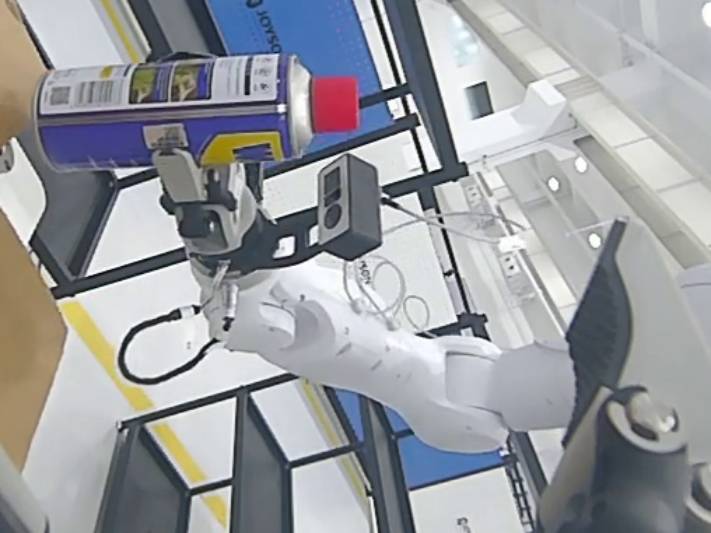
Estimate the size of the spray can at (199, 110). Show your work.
Real size: about 20.1 cm
Edge pixels: (35, 120), (357, 102)
Size in pixels = sqrt((357 - 35)^2 + (120 - 102)^2) = 323 px
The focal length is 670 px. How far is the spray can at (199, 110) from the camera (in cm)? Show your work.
Depth = focal length * real size / size in pixels = 670 * 20.1 / 323 = 41.7 cm
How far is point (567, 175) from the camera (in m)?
6.152
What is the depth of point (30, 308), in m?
0.390
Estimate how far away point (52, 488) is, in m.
1.592
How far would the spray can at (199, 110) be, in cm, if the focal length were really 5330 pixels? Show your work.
Depth = focal length * real size / size in pixels = 5330 * 20.1 / 323 = 331.7 cm
